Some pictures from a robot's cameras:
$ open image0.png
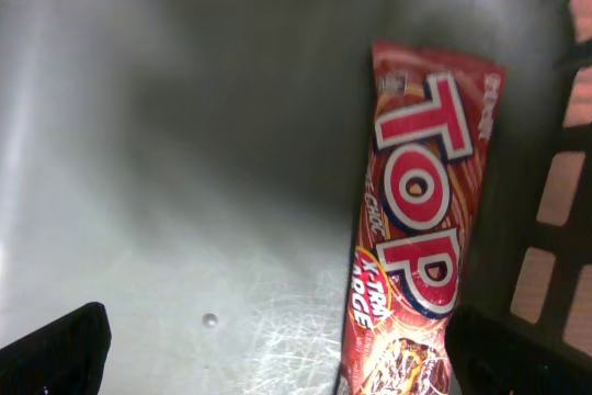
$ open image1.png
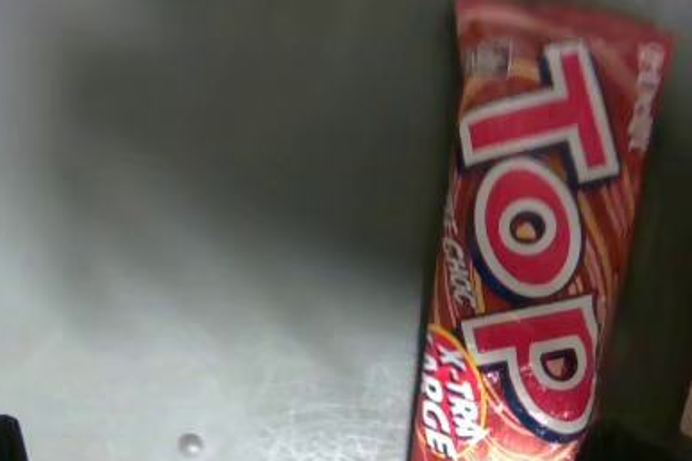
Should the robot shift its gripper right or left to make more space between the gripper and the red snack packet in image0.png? Left.
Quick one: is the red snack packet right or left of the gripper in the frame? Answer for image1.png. Right.
